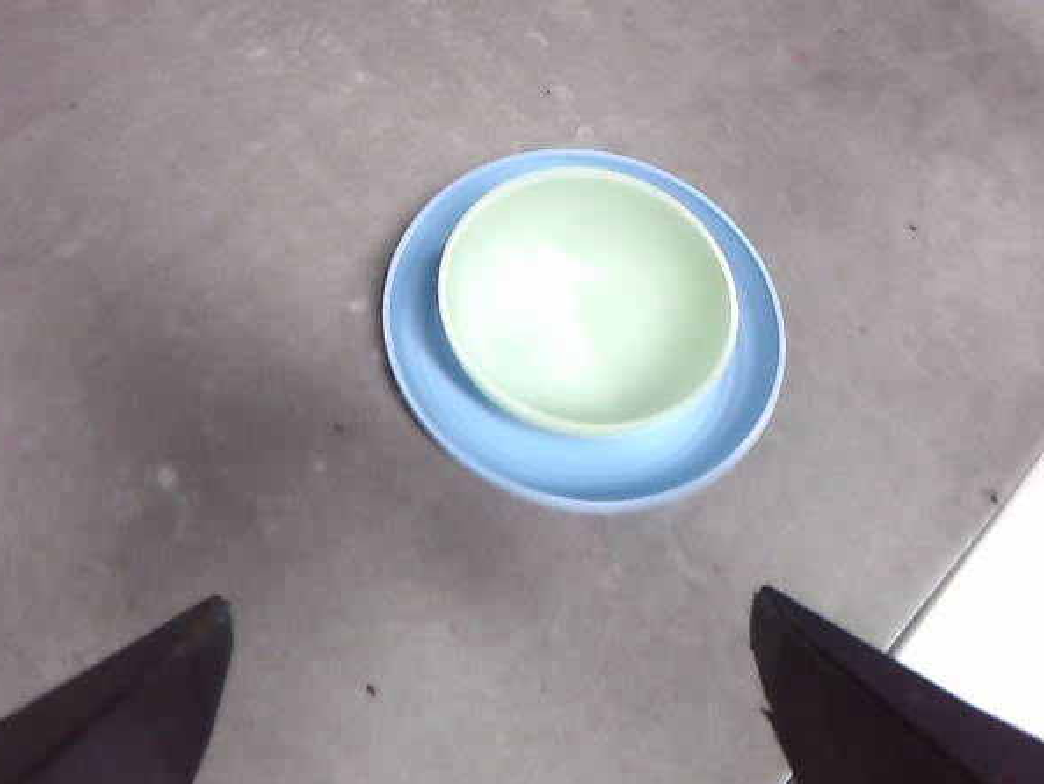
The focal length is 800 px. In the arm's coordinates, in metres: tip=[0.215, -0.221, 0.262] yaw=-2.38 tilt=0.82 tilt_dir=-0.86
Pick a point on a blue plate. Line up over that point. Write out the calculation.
Blue plate: at (744, 413)
Spot straight below the gripper: (466, 743)
Offset right in the picture ~ 0.134 m
Offset up in the picture ~ 0.147 m
Picture right, in the arm's axes = (cos(yaw), sin(yaw)) = (cos(-2.38), sin(-2.38)) = (-0.724, -0.690)
Picture up, in the arm's axes = (-sin(yaw), cos(yaw)) = (0.690, -0.724)
Move = offset right * picture right + offset up * picture up = 0.134 * (-0.724, -0.690) + 0.147 * (0.690, -0.724) = (0.004, -0.199) m
New position = tip + move = (0.215, -0.221) + (0.004, -0.199) = (0.219, -0.420) m
Distance to move = sqrt(0.004**2 + (-0.199)**2) = 0.199 m
Lined up already (within 0.02 m)? 0.199 >= 0.02, so no
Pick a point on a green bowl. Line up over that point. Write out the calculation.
Green bowl: at (589, 296)
Spot straight below the gripper: (466, 743)
Offset right in the picture ~ 0.062 m
Offset up in the picture ~ 0.219 m
Picture right, in the arm's axes = (cos(yaw), sin(yaw)) = (cos(-2.38), sin(-2.38)) = (-0.724, -0.690)
Picture up, in the arm's axes = (-sin(yaw), cos(yaw)) = (0.690, -0.724)
Move = offset right * picture right + offset up * picture up = 0.062 * (-0.724, -0.690) + 0.219 * (0.690, -0.724) = (0.106, -0.201) m
New position = tip + move = (0.215, -0.221) + (0.106, -0.201) = (0.321, -0.422) m
Distance to move = sqrt(0.106**2 + (-0.201)**2) = 0.227 m
Lined up already (within 0.02 m)? 0.227 >= 0.02, so no
